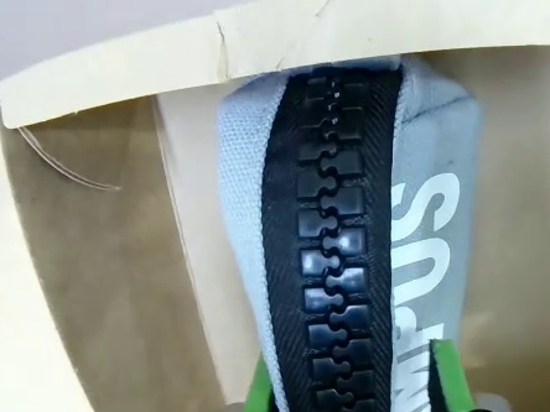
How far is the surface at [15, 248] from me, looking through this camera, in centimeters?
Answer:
12.0 centimeters from the camera.
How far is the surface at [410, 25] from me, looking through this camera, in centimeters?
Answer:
7.7 centimeters from the camera.
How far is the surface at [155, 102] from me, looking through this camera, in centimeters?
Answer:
18.7 centimeters from the camera.
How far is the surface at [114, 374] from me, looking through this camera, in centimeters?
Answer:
15.0 centimeters from the camera.
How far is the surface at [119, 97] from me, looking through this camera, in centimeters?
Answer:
9.5 centimeters from the camera.
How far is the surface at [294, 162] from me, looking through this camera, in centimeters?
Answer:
9.6 centimeters from the camera.
